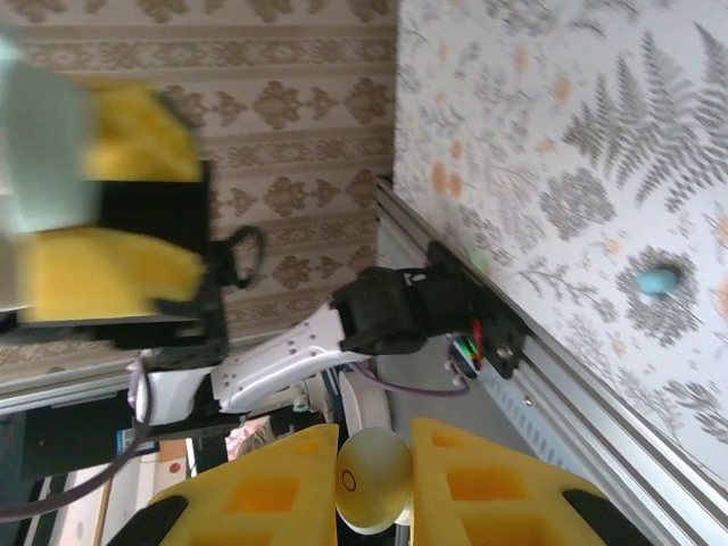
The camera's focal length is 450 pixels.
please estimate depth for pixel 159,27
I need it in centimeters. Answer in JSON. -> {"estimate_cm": 55.8}
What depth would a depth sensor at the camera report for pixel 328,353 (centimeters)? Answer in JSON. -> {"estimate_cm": 45.8}
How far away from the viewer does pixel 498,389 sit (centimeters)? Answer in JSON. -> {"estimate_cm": 48.0}
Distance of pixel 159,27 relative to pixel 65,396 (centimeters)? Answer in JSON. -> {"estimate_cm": 61.5}
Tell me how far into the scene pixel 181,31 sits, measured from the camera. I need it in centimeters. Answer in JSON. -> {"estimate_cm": 56.7}
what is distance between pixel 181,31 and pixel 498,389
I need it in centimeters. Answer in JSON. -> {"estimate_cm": 58.8}
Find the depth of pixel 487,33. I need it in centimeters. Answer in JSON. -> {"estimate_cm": 40.1}
